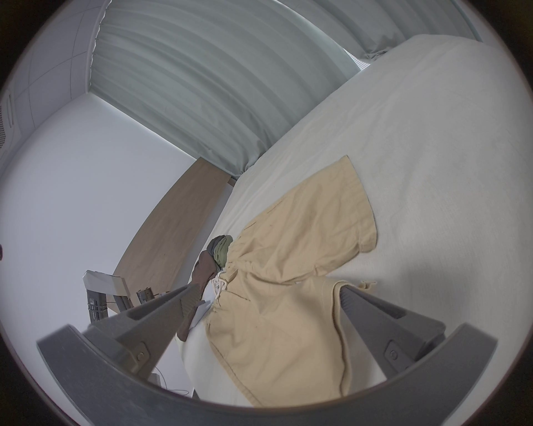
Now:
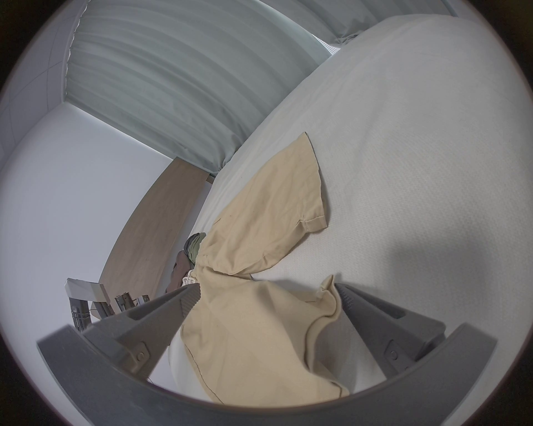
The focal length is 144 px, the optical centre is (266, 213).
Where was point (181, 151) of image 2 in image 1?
[205, 151]
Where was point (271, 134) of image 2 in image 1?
[304, 147]
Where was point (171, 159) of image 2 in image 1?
[194, 158]
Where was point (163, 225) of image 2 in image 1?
[183, 223]
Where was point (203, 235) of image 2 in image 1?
[230, 237]
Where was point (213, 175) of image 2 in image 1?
[235, 177]
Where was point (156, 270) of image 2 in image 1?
[173, 266]
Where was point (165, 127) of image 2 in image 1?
[191, 127]
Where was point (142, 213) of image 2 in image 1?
[163, 209]
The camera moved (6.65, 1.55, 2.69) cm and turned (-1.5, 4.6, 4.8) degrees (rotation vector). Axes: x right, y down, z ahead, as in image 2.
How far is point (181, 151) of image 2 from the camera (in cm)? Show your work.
Same point in image 1: (205, 151)
Lens distortion: too large to triangulate
Depth by eye: about 121.9 cm
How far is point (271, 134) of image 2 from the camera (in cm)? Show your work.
Same point in image 1: (304, 147)
Lens distortion: too large to triangulate
Depth by eye: about 50.6 cm
